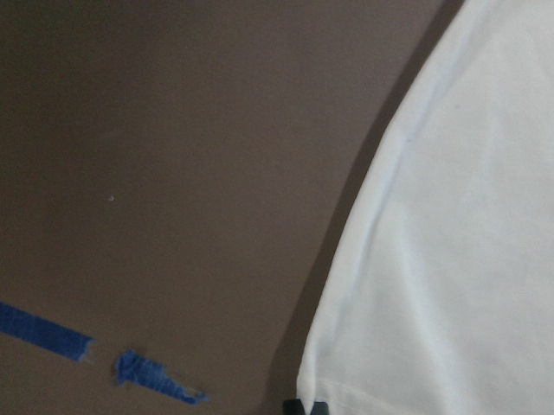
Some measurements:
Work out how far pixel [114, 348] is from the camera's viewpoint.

about 15.0 centimetres

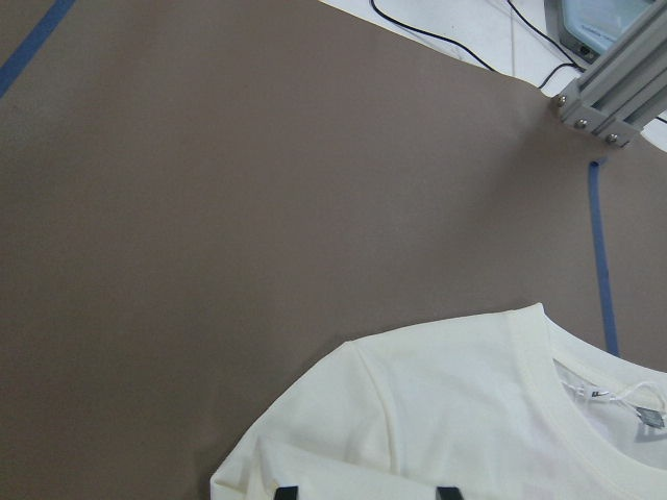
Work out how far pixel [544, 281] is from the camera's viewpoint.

about 32.4 centimetres

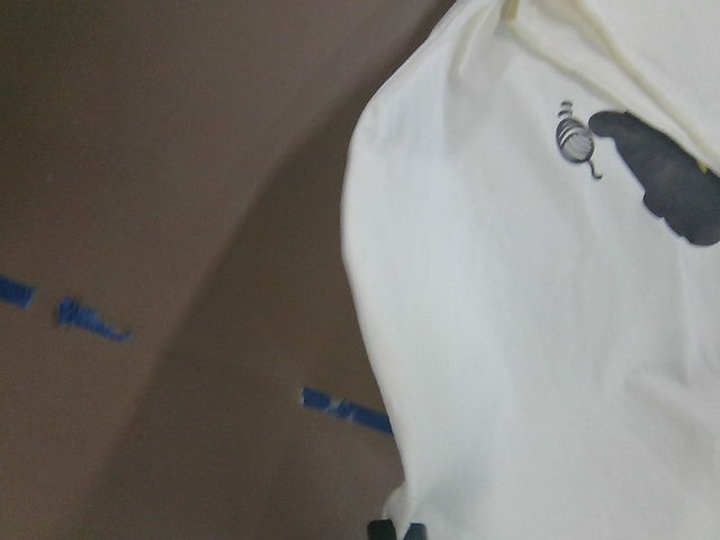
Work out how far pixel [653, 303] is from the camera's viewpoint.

about 34.7 centimetres

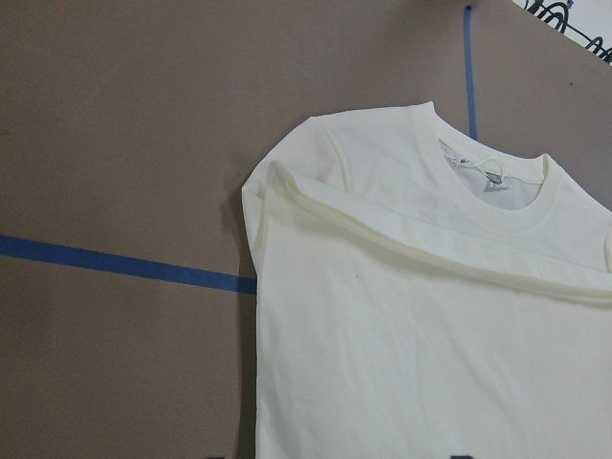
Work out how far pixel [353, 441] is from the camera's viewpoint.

about 28.6 centimetres

